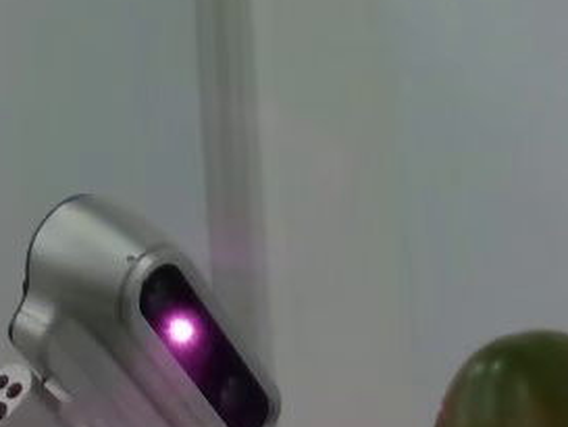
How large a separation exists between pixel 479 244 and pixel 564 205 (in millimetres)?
105

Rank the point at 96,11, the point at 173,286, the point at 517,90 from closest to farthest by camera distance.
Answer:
the point at 173,286, the point at 517,90, the point at 96,11

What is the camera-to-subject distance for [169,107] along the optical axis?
1.30 m

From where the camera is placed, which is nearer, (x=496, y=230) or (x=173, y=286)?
(x=173, y=286)

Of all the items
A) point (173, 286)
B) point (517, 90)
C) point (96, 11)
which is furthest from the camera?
point (96, 11)

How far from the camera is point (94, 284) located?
36.0 centimetres

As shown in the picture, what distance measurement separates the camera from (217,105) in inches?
51.86

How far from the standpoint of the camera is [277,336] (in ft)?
3.90

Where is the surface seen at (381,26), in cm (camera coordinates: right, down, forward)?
(7.1, -13.5, 90.0)

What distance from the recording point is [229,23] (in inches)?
49.66

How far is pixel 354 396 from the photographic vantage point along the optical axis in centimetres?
101.8

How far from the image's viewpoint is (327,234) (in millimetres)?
1046

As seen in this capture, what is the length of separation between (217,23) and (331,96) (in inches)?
12.85

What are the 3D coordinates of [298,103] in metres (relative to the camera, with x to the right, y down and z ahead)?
(0.013, -0.095, 1.086)

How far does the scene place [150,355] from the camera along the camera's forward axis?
368mm

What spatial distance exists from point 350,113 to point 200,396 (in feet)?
2.00

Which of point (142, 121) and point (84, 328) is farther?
point (142, 121)

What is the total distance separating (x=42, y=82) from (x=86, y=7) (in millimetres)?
90

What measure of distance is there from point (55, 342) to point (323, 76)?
2.230 ft

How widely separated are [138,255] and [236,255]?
93.3cm

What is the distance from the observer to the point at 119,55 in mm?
1299

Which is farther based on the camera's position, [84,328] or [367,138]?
[367,138]

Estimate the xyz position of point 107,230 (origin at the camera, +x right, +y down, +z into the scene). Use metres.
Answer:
(-0.052, 0.005, 0.368)
